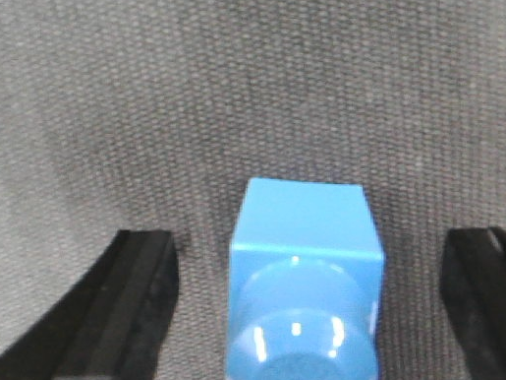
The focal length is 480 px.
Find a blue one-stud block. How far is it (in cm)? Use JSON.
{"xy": [303, 286], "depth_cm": 8.9}
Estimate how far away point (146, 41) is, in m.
0.12
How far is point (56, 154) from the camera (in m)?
0.13
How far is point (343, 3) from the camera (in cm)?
11.9
